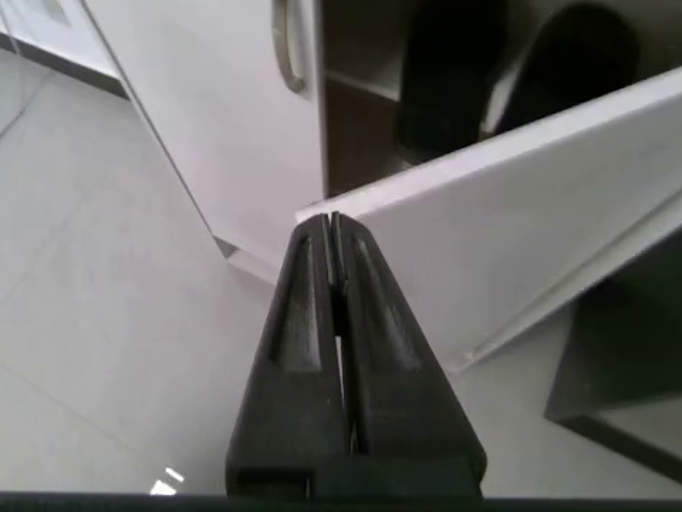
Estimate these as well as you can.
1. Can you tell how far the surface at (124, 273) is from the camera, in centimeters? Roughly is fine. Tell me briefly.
Looking through the camera, the surface at (124, 273) is about 113 cm away.
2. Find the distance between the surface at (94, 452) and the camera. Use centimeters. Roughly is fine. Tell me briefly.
In this image, the depth of the surface at (94, 452) is roughly 98 cm.
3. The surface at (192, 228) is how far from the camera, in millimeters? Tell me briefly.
Along the camera's viewing axis, the surface at (192, 228) is 1180 mm out.
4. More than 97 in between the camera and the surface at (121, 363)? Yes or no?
no
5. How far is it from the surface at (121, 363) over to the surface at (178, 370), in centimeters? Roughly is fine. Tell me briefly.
The real-world distance between the surface at (121, 363) and the surface at (178, 370) is approximately 14 cm.
